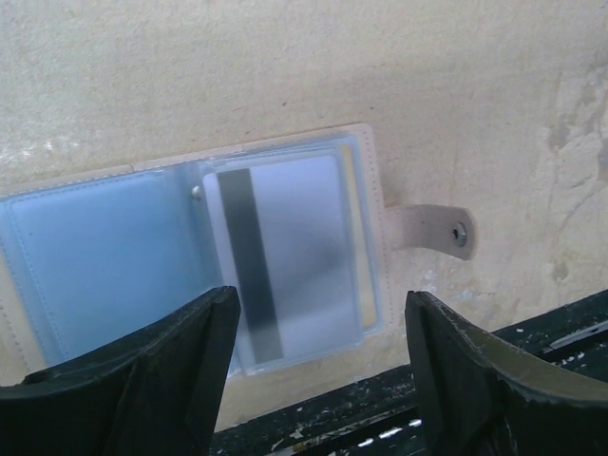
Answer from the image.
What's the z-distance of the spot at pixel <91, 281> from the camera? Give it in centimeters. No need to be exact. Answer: It's about 16 centimeters away.
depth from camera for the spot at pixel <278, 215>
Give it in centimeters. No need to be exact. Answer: About 17 centimeters.
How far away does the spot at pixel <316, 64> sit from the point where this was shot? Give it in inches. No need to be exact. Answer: The spot at pixel <316, 64> sits about 7 inches away.
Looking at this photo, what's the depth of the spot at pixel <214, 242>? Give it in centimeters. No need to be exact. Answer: It's about 17 centimeters away.
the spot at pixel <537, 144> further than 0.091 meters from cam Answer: yes
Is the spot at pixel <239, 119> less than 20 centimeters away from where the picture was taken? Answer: yes
